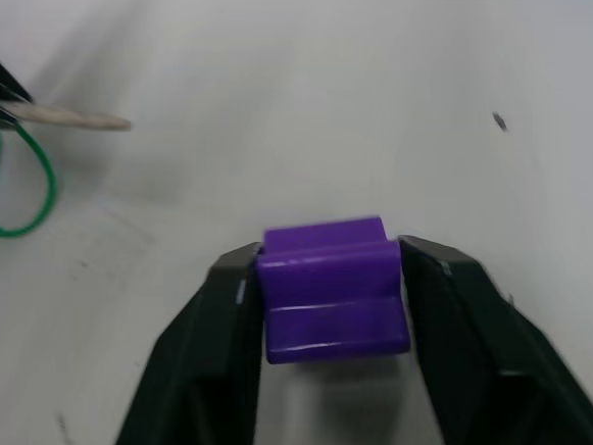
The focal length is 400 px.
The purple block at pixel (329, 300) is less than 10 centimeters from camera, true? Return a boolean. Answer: True
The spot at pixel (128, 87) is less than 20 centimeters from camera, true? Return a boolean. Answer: True
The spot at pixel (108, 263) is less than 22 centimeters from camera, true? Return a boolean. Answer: True
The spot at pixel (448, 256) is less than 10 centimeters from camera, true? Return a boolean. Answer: True
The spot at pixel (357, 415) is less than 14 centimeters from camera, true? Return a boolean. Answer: True
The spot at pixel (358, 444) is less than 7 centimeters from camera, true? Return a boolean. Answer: False
